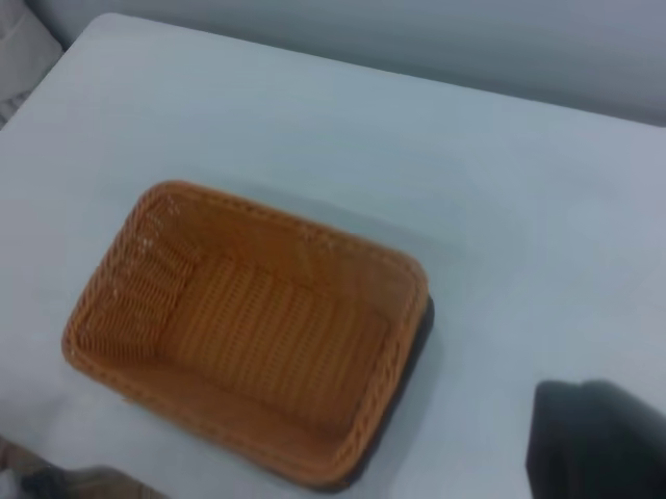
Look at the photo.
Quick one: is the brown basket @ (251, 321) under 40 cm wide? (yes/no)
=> Yes
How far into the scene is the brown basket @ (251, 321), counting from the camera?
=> 62.9 cm
